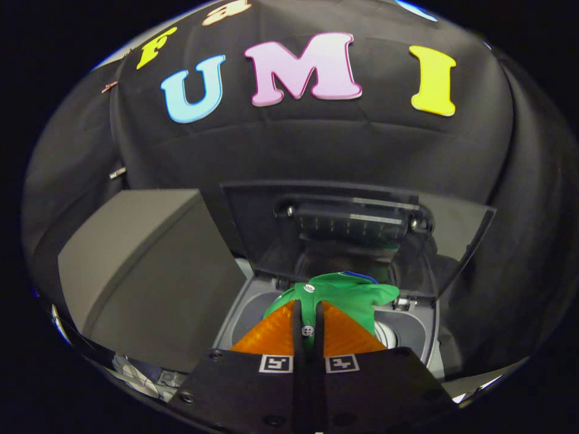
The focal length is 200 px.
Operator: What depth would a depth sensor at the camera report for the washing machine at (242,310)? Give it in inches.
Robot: 13.6
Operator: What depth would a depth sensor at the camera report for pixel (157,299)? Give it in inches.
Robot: 8.4
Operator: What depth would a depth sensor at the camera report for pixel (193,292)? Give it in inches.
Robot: 11.2
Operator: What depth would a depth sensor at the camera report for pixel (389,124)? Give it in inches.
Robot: 19.3
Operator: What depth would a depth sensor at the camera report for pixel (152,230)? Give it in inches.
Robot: 8.6
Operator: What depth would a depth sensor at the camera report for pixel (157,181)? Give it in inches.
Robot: 37.1
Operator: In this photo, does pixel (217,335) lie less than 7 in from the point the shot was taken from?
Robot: no
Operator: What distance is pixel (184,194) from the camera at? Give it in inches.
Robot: 11.5
